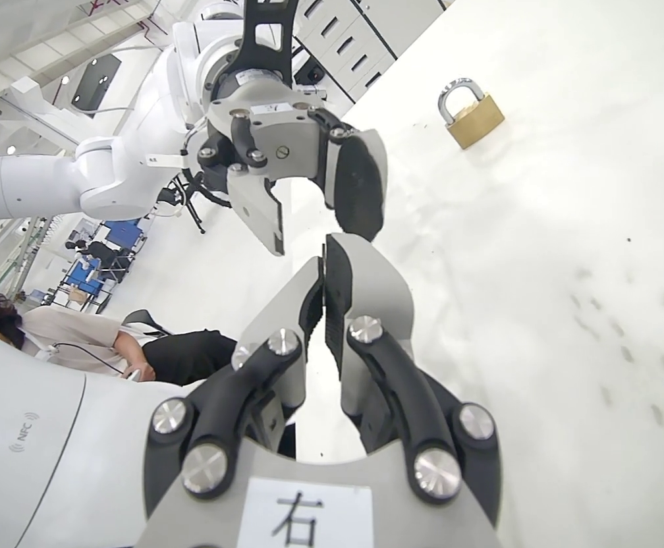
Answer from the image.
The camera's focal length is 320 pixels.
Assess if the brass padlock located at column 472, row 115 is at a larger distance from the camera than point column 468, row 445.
yes

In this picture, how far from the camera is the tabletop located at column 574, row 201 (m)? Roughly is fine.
0.21

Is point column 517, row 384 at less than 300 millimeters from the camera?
yes

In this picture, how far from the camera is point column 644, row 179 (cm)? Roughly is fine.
18

